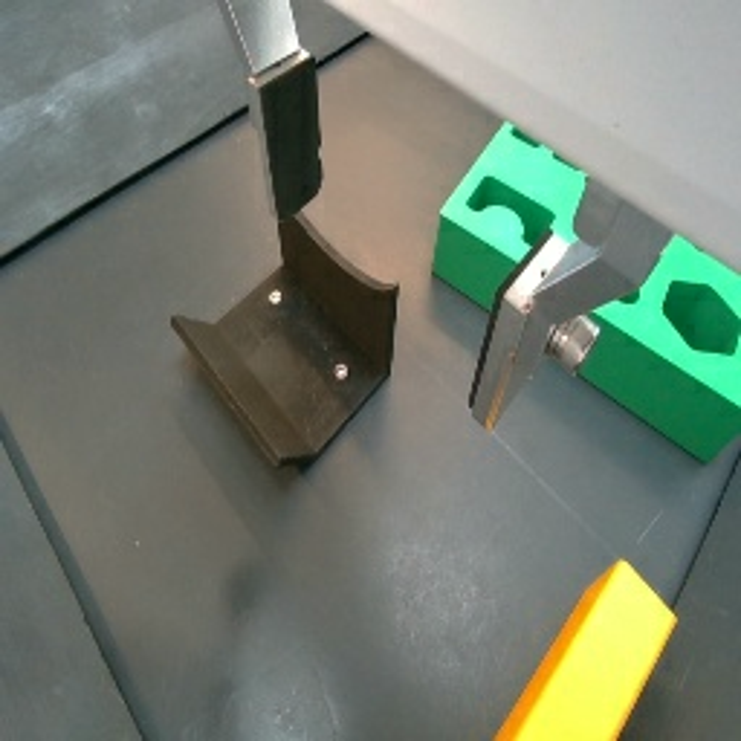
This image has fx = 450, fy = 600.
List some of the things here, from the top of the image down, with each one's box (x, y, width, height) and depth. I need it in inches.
green block with holes: [434, 124, 307, 336]; 11.6 in
black plastic bracket: [171, 217, 228, 249]; 13.6 in
yellow block: [495, 562, 182, 179]; 8.4 in

